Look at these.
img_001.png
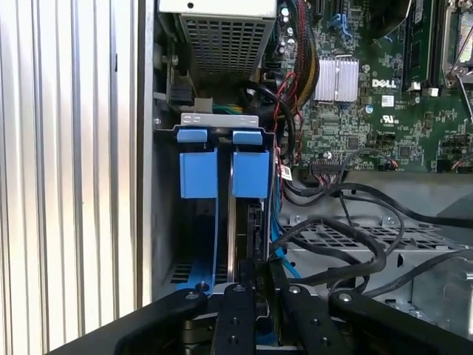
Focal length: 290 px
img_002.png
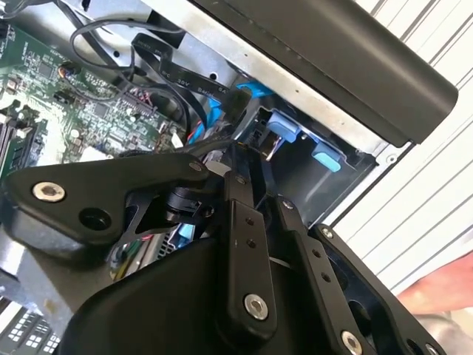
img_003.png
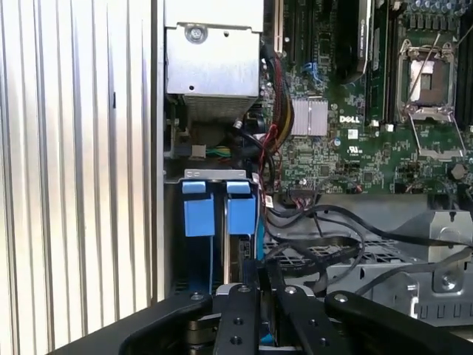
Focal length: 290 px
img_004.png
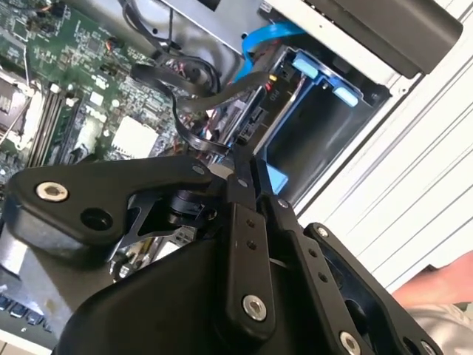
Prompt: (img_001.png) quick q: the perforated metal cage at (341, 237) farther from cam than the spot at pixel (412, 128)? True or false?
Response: false

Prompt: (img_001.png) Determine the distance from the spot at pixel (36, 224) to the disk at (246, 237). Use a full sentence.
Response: The spot at pixel (36, 224) and the disk at (246, 237) are 259 millimetres apart.

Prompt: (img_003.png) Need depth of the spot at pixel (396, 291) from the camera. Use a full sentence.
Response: The camera sees the spot at pixel (396, 291) at a depth of 251 millimetres.

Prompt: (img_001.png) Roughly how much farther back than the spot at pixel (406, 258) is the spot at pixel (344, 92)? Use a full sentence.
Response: The additional distance from the camera to the spot at pixel (344, 92), beyond the spot at pixel (406, 258), is 63 millimetres.

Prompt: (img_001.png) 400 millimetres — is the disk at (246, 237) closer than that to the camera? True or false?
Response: true

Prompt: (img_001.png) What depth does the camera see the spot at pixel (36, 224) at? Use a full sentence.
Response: The spot at pixel (36, 224) has a depth from the camera of 311 millimetres.

